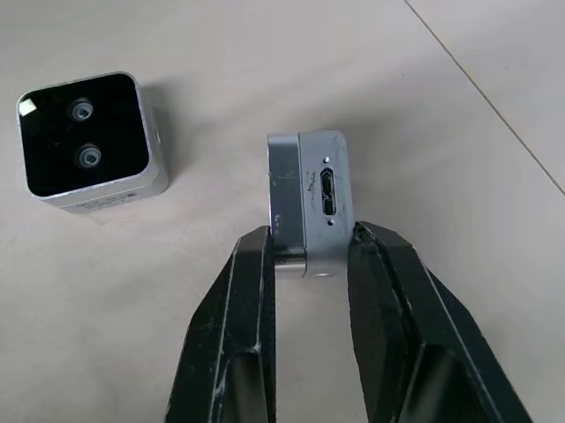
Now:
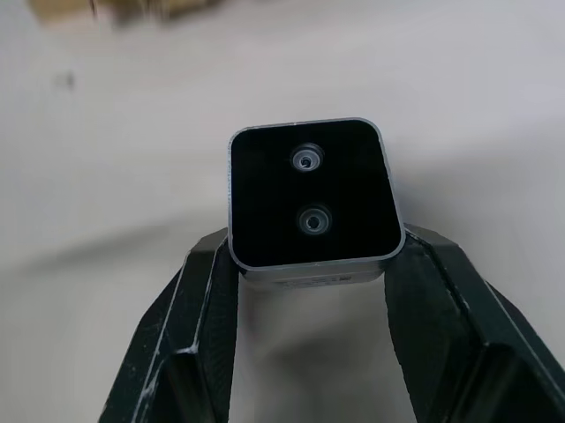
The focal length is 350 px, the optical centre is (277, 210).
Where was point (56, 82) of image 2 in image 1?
out of view
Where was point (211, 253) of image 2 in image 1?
on the gripper
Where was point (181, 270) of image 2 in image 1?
on the gripper
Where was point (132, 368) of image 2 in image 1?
on the gripper
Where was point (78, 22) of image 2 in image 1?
out of view
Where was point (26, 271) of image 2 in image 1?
out of view
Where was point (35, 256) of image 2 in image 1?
out of view
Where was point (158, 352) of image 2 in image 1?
on the gripper
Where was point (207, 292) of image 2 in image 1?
on the gripper
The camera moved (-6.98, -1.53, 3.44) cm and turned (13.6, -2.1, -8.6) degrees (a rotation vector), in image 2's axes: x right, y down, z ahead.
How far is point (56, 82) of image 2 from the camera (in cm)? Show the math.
In image 1: out of view, so can't triangulate
Depth by eye ≈ 14.6 cm
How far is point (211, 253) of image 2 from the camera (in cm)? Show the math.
In image 1: it moves with the camera, so can't triangulate
Depth by eye ≈ 7.9 cm
